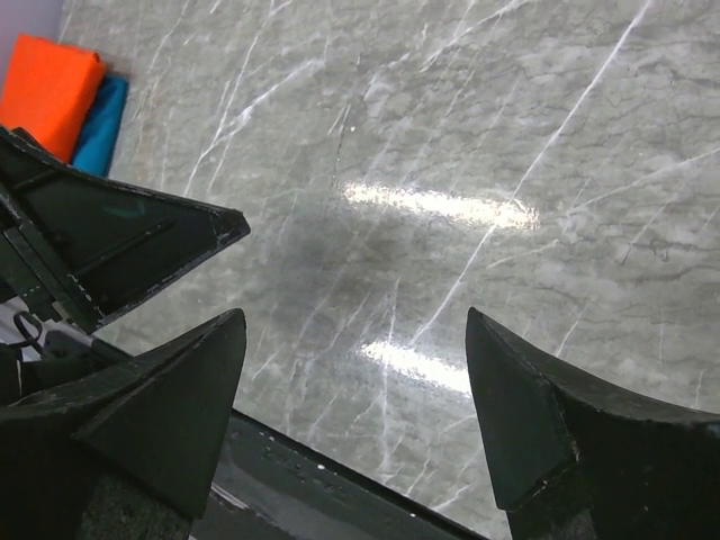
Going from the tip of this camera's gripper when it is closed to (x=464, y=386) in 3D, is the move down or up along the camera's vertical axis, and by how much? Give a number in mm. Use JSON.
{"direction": "down", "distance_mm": 60}

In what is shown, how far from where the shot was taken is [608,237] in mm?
259

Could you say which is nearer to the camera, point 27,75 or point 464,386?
point 464,386

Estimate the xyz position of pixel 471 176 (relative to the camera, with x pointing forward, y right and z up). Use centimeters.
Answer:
(30.1, 7.0, 6.2)

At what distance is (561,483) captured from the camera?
7.4cm

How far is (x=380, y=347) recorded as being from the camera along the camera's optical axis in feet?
1.067

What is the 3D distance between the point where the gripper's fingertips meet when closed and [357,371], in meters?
0.193

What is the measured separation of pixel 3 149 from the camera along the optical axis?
16.7 cm

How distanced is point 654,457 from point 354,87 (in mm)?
348

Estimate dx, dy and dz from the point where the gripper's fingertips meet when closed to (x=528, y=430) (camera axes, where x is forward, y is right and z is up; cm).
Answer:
(-6.0, 3.8, -1.5)

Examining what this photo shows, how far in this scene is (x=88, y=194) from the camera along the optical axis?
0.184 metres

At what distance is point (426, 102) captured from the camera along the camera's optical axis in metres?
0.321

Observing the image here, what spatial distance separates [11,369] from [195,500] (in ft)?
1.328

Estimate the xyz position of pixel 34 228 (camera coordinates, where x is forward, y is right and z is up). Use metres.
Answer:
(0.167, -0.127, 0.015)

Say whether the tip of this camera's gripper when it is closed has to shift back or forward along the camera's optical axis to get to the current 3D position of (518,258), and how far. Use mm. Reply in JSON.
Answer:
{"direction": "forward", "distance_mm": 133}

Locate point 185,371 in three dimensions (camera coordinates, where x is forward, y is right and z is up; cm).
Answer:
(10.2, -4.3, -2.4)

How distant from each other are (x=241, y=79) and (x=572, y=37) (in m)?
0.288

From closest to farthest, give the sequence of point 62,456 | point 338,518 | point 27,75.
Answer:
point 62,456 → point 338,518 → point 27,75

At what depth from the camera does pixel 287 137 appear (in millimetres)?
383

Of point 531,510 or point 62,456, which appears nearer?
point 62,456

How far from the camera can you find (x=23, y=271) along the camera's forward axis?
178mm

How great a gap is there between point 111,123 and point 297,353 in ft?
1.191

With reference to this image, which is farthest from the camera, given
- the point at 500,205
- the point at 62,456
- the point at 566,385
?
the point at 500,205

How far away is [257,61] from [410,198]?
0.213m

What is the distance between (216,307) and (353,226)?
161 mm

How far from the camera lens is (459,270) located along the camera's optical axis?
301mm

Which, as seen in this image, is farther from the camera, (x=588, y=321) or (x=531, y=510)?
(x=588, y=321)
